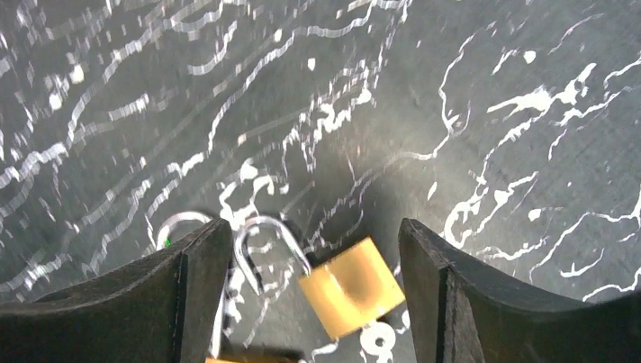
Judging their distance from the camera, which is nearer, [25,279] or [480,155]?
[480,155]

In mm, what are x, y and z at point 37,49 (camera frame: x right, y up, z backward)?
(-177, 82, -248)

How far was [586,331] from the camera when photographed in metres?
0.04

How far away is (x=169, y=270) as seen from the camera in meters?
0.10

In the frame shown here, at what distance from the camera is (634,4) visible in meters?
0.21

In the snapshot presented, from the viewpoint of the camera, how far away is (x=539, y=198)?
217 millimetres

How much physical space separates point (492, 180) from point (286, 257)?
0.13m

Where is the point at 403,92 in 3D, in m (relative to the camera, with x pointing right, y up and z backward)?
(0.048, 0.052, -0.225)

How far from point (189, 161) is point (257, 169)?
0.137ft

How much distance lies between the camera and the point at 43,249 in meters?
0.25

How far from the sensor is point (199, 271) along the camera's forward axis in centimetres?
11.5

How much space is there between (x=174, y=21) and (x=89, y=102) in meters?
0.07

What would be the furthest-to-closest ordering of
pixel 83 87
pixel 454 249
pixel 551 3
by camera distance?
pixel 83 87 > pixel 551 3 > pixel 454 249

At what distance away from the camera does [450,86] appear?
22.2 cm

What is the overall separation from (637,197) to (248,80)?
0.23 meters

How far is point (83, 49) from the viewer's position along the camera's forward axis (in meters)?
0.24

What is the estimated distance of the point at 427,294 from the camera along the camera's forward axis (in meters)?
0.11

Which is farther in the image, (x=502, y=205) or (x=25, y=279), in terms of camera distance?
(x=25, y=279)

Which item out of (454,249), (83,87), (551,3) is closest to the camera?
(454,249)

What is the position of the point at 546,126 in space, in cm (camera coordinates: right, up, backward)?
(12.9, 3.1, -21.7)

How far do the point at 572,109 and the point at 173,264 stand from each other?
223 millimetres

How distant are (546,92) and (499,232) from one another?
0.09m

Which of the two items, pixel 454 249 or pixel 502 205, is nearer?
pixel 454 249
